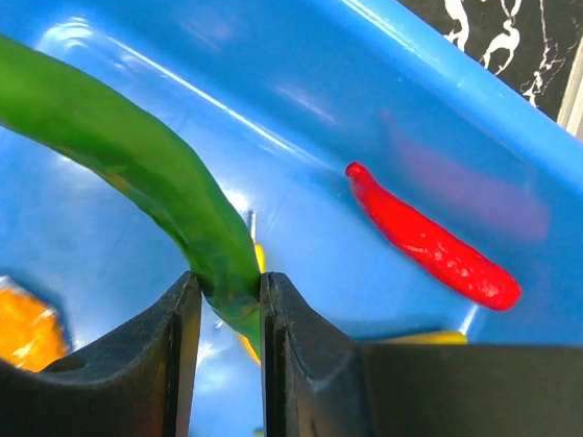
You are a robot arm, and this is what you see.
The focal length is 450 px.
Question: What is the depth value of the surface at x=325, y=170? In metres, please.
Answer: I'd estimate 0.282 metres.

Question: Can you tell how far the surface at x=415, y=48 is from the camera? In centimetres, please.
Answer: Roughly 16.2 centimetres.

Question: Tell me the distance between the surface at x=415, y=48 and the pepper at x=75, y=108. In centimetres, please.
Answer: Close to 12.3 centimetres.

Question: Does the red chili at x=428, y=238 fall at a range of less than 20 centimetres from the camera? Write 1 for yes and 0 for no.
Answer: 0

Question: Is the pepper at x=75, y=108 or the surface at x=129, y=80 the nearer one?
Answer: The pepper at x=75, y=108, by the look of it.

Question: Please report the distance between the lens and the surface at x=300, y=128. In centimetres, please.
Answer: Roughly 26.0 centimetres from the viewpoint.

